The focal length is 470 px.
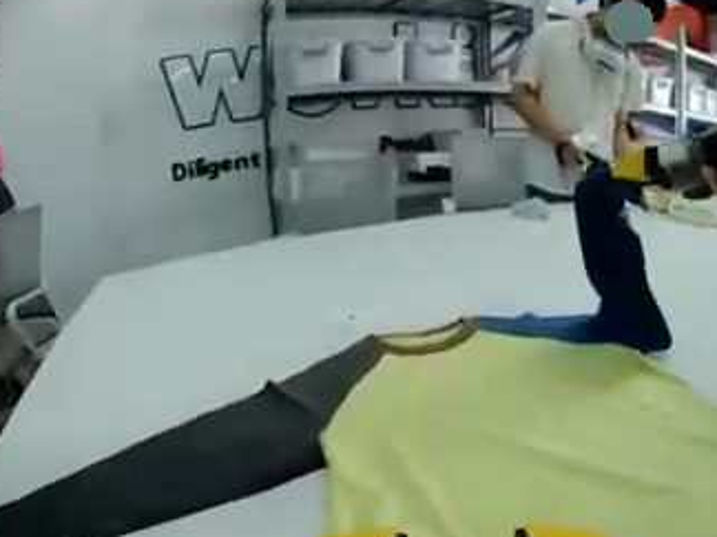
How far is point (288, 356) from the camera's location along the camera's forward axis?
531 millimetres

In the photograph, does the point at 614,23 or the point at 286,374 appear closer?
the point at 286,374

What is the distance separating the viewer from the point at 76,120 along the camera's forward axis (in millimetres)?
2209

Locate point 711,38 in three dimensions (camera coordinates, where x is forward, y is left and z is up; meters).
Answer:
(3.519, -3.533, 2.648)

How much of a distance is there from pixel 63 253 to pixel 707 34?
599.8 centimetres

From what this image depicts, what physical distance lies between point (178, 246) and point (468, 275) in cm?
225.2

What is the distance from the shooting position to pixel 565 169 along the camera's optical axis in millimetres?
1477

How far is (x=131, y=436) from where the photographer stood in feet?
1.304

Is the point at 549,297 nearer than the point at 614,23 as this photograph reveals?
Yes

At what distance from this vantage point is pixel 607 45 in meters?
1.321

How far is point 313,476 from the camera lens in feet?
1.075

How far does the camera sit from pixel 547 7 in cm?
236.3

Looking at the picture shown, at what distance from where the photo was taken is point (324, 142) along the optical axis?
2.805 m

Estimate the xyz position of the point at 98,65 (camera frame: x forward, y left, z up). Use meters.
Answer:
(2.190, 1.524, 1.162)

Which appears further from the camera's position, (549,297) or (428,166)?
(428,166)

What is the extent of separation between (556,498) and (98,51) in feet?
9.451

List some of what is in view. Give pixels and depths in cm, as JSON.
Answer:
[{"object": "person", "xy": [578, 91], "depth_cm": 141.8}, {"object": "blue sleeve", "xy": [616, 268], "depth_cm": 41.2}, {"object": "white table", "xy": [180, 345], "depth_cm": 59.2}]

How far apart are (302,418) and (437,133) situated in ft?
9.352
